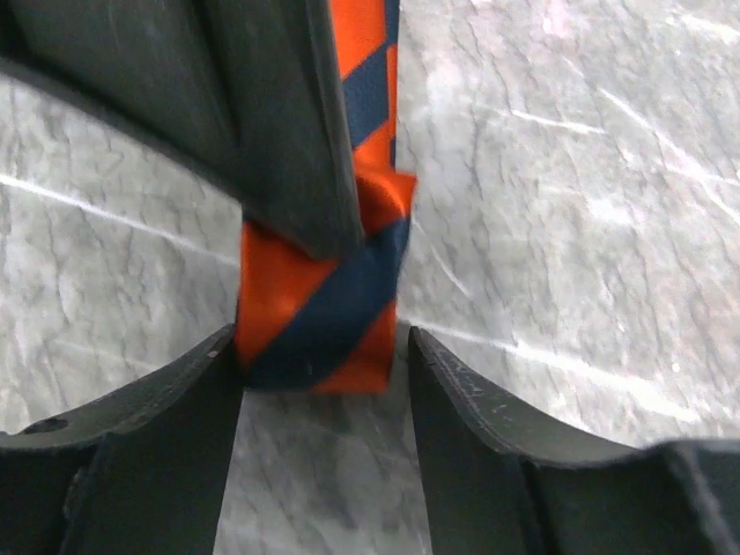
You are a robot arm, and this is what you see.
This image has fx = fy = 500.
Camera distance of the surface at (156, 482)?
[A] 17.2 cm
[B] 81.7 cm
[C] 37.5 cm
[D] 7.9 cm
[D] 7.9 cm
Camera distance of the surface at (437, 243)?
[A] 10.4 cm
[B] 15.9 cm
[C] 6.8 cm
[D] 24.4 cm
[B] 15.9 cm
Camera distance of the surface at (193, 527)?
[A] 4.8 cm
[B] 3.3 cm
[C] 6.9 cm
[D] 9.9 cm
[D] 9.9 cm
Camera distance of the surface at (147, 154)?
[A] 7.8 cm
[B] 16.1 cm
[B] 16.1 cm
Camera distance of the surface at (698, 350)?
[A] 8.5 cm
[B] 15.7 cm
[B] 15.7 cm
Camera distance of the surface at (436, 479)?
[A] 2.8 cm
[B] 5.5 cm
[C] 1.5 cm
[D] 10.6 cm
[D] 10.6 cm
